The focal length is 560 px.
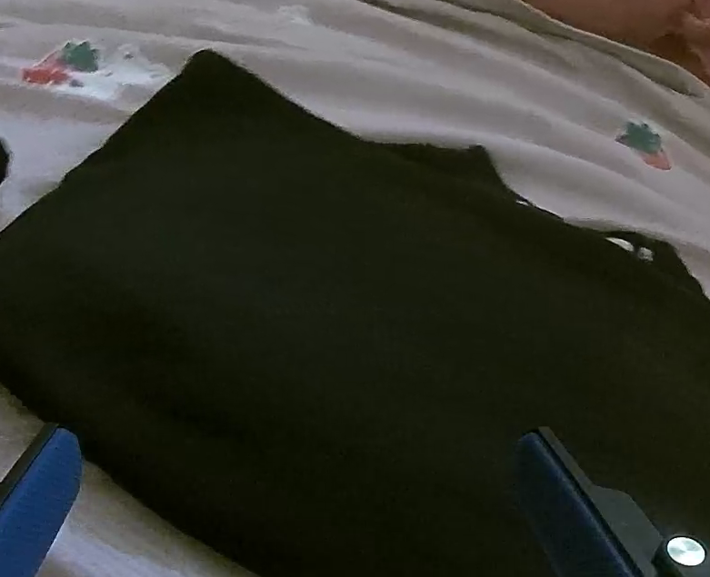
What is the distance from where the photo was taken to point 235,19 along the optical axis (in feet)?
1.333

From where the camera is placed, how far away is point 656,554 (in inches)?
2.78

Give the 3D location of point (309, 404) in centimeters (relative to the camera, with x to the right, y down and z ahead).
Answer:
(-1.4, 3.6, 16.8)

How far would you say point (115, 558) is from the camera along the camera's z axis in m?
0.133

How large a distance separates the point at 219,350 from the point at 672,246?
10.59 inches

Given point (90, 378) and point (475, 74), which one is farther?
point (475, 74)

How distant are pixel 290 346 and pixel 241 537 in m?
0.065

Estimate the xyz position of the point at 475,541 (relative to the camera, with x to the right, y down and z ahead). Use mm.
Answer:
(36, 72, 146)

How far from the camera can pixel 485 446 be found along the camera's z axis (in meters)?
0.173

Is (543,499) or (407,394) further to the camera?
(407,394)

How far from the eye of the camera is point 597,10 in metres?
0.439

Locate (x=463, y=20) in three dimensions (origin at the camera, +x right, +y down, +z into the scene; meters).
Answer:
(0.103, -0.242, 0.461)

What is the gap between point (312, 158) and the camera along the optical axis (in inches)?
10.54

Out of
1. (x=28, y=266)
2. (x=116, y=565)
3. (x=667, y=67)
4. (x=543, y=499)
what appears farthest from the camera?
(x=667, y=67)

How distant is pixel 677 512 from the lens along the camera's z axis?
0.172m

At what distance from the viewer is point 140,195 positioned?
22.5 centimetres

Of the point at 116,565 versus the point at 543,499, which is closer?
the point at 543,499

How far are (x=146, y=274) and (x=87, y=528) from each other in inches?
3.47

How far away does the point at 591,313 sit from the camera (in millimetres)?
241

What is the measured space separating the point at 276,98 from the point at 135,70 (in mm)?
127

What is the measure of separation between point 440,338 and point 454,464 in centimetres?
5.6

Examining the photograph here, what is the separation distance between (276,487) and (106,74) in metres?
0.303

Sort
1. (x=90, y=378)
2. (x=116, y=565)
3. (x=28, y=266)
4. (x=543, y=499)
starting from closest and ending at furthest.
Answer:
(x=543, y=499), (x=116, y=565), (x=90, y=378), (x=28, y=266)
